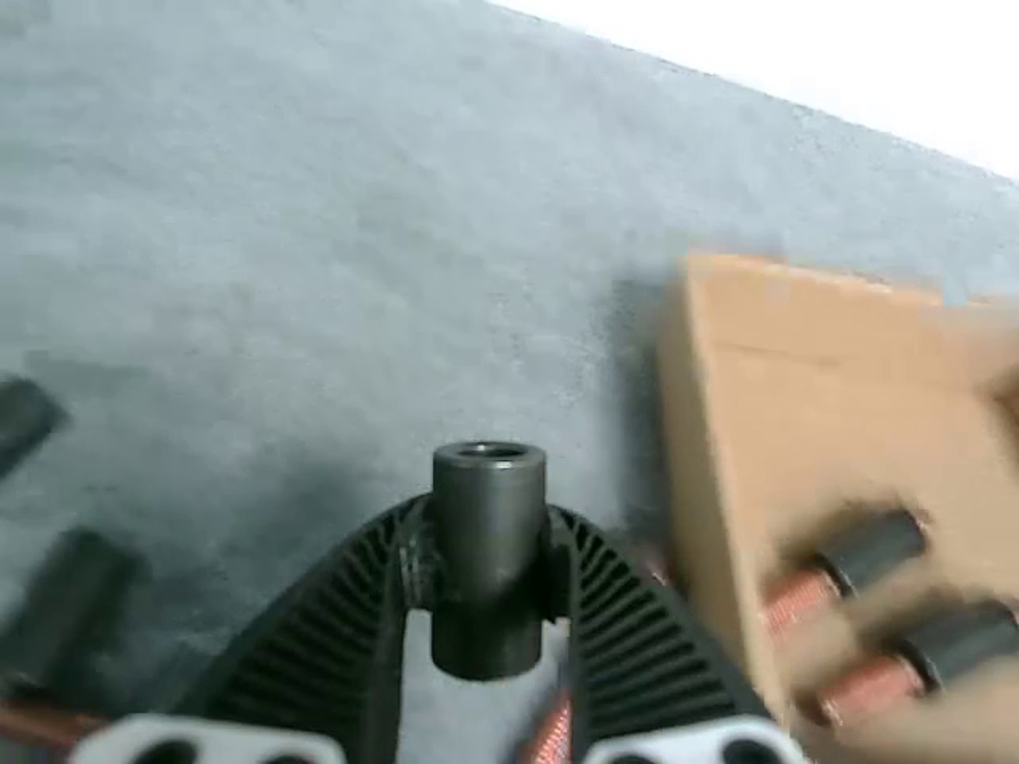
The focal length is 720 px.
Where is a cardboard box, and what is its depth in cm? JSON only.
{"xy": [822, 393], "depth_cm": 25.7}
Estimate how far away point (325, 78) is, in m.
0.316
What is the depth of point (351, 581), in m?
0.101
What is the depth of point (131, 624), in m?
0.166
